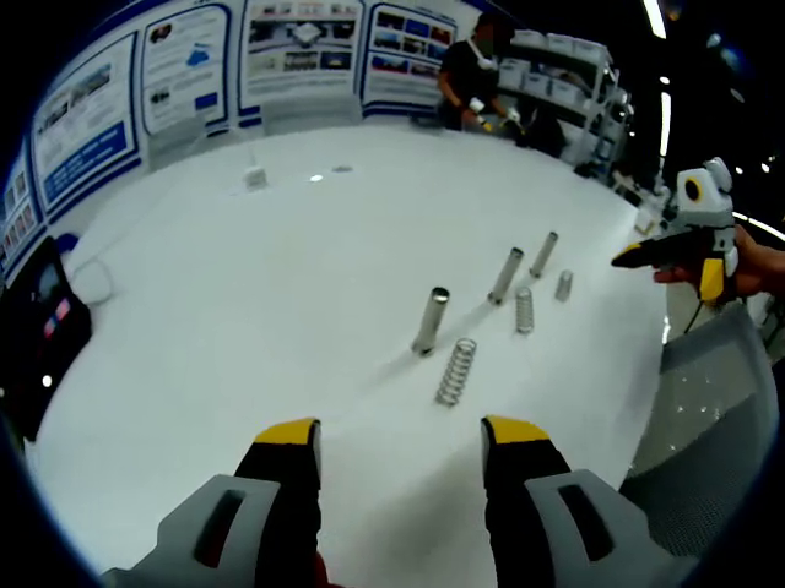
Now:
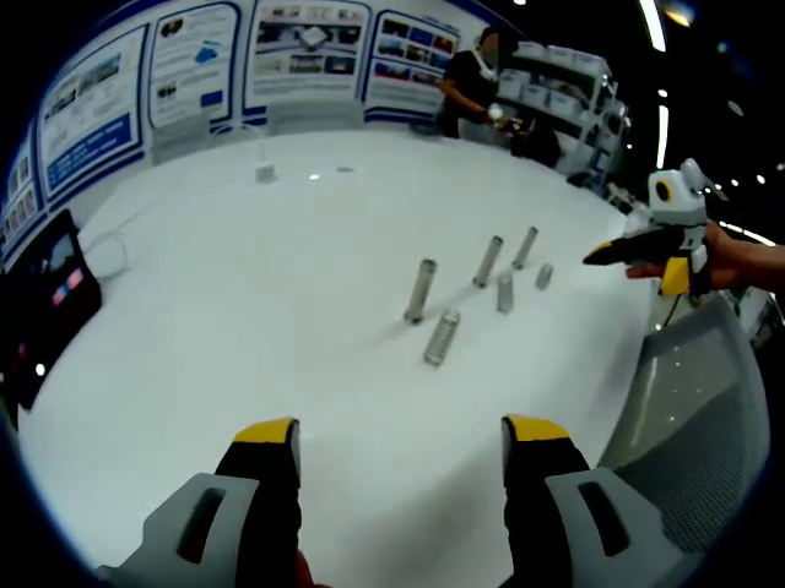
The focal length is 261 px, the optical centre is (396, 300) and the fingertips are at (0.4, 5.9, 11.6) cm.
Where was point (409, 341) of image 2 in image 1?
[419, 377]
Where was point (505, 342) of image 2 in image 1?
[526, 369]
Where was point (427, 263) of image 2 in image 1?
[438, 292]
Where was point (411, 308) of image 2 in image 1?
[421, 338]
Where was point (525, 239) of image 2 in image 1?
[544, 246]
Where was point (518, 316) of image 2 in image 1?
[538, 336]
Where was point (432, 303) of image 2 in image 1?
[444, 330]
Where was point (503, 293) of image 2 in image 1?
[522, 310]
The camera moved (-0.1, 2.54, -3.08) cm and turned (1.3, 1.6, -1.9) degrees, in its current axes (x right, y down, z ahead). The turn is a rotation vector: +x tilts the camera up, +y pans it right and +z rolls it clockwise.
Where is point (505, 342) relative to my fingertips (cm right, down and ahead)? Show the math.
In image 1: (526, 369)
Lens distortion: too large to triangulate
Estimated depth ≈ 21.6 cm
Right of the camera ≈ 9.8 cm
Down from the camera ≈ 3.8 cm
From the fingertips = (right, down, depth) - fingertips = (9.8, 3.8, 21.6) - (0.4, 5.9, 11.6) = (9.4, -2.1, 10.0) cm
Would the fingertips close on that exact spot? no
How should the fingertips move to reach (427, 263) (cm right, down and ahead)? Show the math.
In image 1: (438, 292)
Lens distortion: small
With the camera's turn undone = (438, 292) rotated by (-1.3, -1.6, 1.9) degrees = (431, 299)
Parallax in y = 299 - 263 = 36 px
Pixels from centre = 299 - 300 = -1 px
Depth = (focal length · move down - pixels from centre · move ahead) / parallax = (261 · 2.54 - (-1) · (-3.08)) / 36 = (662.94 - 3.08) / 36 = 659.86 / 36 = 18.3 cm
Right of the camera = (x - centre x) · depth / focal length = (427 - 396) · 18.3 / 261 = 2.2 cm
Down from the camera = (y - centre y) · depth / focal length = (263 - 300) · 18.3 / 261 = -2.6 cm
From the fingertips = (right, down, depth) - fingertips = (2.2, -2.6, 18.3) - (0.4, 5.9, 11.6) = (1.8, -8.5, 6.7) cm
Would the fingertips close on that exact spot? no
